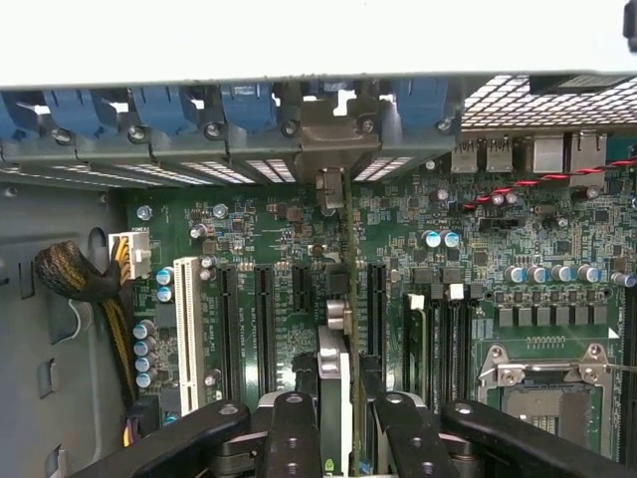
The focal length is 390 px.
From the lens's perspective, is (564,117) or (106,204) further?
(106,204)

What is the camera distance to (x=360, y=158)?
0.404ft

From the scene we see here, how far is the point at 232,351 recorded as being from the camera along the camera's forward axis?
8.48 inches

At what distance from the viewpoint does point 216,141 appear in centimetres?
10.4

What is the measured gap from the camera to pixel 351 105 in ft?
0.34

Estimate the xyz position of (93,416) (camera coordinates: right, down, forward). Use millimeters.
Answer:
(-110, 84, 189)

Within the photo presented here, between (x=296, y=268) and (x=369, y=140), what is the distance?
112 millimetres

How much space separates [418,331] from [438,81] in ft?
0.45

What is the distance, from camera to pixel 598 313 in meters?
0.21

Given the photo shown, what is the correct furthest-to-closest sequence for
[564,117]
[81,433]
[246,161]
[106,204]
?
[106,204] → [81,433] → [564,117] → [246,161]

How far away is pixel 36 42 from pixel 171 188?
155mm

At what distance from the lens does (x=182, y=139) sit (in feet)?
0.34

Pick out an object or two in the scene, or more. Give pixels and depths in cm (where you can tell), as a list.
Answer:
- gpu [338, 383]
- CPU socket [547, 383]: 21.8 cm
- motherboard [498, 269]: 21.4 cm

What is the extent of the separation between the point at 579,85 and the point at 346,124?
52 mm

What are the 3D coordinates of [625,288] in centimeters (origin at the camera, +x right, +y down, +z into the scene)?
(17.1, 2.5, 21.5)

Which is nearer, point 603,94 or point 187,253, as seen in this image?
point 603,94

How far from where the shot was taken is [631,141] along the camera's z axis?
0.658ft

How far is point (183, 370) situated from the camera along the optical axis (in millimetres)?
205
